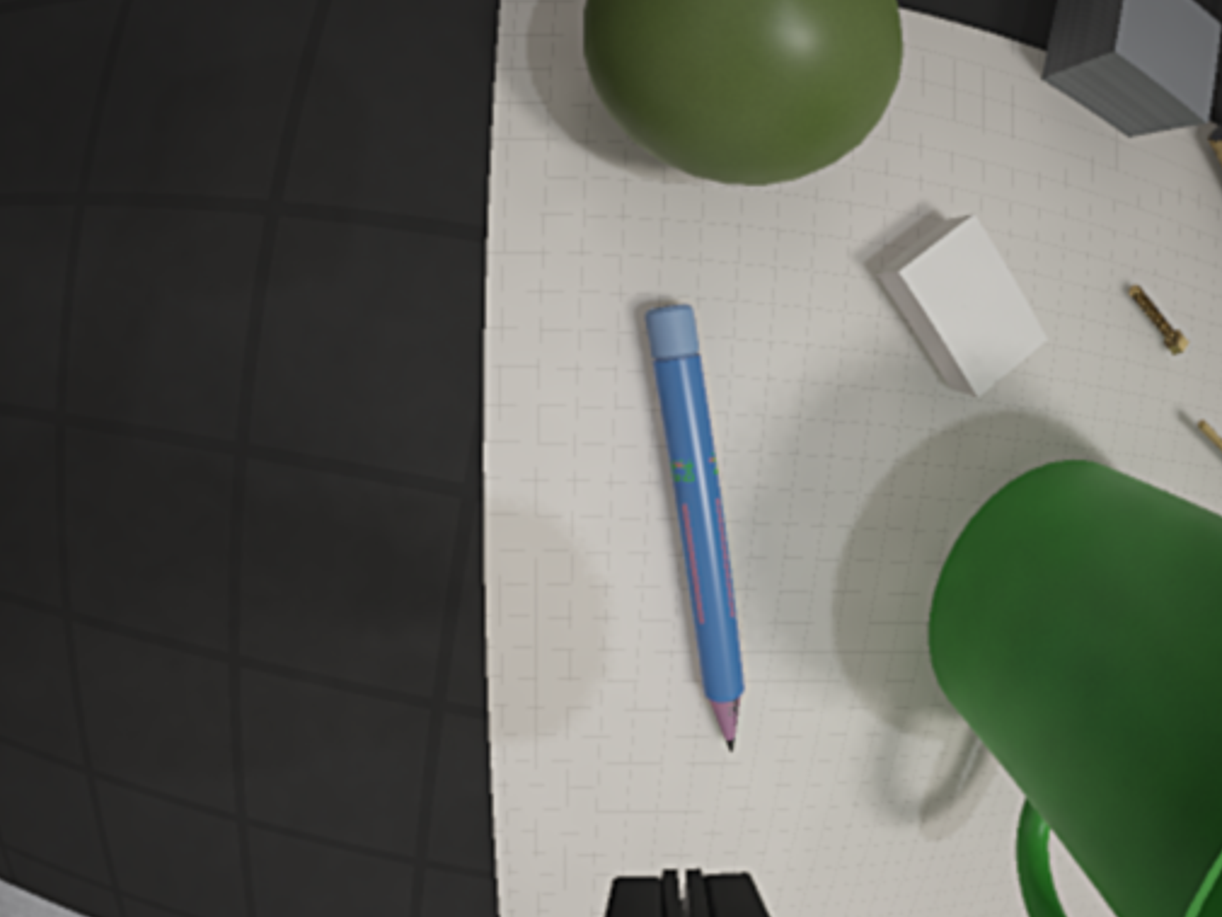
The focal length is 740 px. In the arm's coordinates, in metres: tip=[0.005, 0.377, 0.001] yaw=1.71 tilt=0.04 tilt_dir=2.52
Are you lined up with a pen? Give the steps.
Pen: pixel (698, 506)
Going straight down, the gripper lands at: (638, 644)
Offset right in the picture: about 0.012 m
Offset up in the picture: about 0.037 m
Picture right, in the arm's axes = (cos(yaw), sin(yaw)) = (cos(1.71), sin(1.71)) = (-0.139, 0.990)
Picture up, in the arm's axes = (-sin(yaw), cos(yaw)) = (-0.990, -0.139)
Move = offset right * picture right + offset up * picture up = 0.012 * (-0.139, 0.990) + 0.037 * (-0.990, -0.139) = (-0.038, 0.007) m
Goal = tip + move = (0.005, 0.377) + (-0.038, 0.007) = (-0.033, 0.384) m
Length of the move = sqrt((-0.038)^2 + 0.007^2) = 0.039 m
Lined up (within 0.02 m)? 0.039 >= 0.02, so no
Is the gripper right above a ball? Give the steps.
Ball: pixel (744, 73)
Going straight down, the gripper lands at: (638, 644)
Offset right in the picture: about 0.012 m
Offset up in the picture: about 0.114 m
Picture right, in the arm's axes = (cos(yaw), sin(yaw)) = (cos(1.71), sin(1.71)) = (-0.139, 0.990)
Picture up, in the arm's axes = (-sin(yaw), cos(yaw)) = (-0.990, -0.139)
Move = offset right * picture right + offset up * picture up = 0.012 * (-0.139, 0.990) + 0.114 * (-0.990, -0.139) = (-0.115, -0.004) m
Goal = tip + move = (0.005, 0.377) + (-0.115, -0.004) = (-0.110, 0.373) m
Length of the move = sqrt((-0.115)^2 + (-0.004)^2) = 0.115 m
Lined up (within 0.02 m)? 0.115 >= 0.02, so no
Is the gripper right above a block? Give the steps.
Block: pixel (964, 306)
Going straight down, the gripper lands at: (638, 644)
Offset right in the picture: about 0.069 m
Offset up in the picture: about 0.082 m
Picture right, in the arm's axes = (cos(yaw), sin(yaw)) = (cos(1.71), sin(1.71)) = (-0.139, 0.990)
Picture up, in the arm's axes = (-sin(yaw), cos(yaw)) = (-0.990, -0.139)
Move = offset right * picture right + offset up * picture up = 0.069 * (-0.139, 0.990) + 0.082 * (-0.990, -0.139) = (-0.091, 0.057) m
Goal = tip + move = (0.005, 0.377) + (-0.091, 0.057) = (-0.086, 0.434) m
Length of the move = sqrt((-0.091)^2 + 0.057^2) = 0.107 m
Lined up (within 0.02 m)? 0.107 >= 0.02, so no
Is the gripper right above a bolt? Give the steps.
Bolt: pixel (1160, 320)
Going straight down, the gripper lands at: (638, 644)
Offset right in the picture: about 0.136 m
Offset up in the picture: about 0.086 m
Picture right, in the arm's axes = (cos(yaw), sin(yaw)) = (cos(1.71), sin(1.71)) = (-0.139, 0.990)
Picture up, in the arm's axes = (-sin(yaw), cos(yaw)) = (-0.990, -0.139)
Move = offset right * picture right + offset up * picture up = 0.136 * (-0.139, 0.990) + 0.086 * (-0.990, -0.139) = (-0.104, 0.123) m
Goal = tip + move = (0.005, 0.377) + (-0.104, 0.123) = (-0.099, 0.500) m
Length of the move = sqrt((-0.104)^2 + 0.123^2) = 0.161 m
Lined up (within 0.02 m)? 0.161 >= 0.02, so no
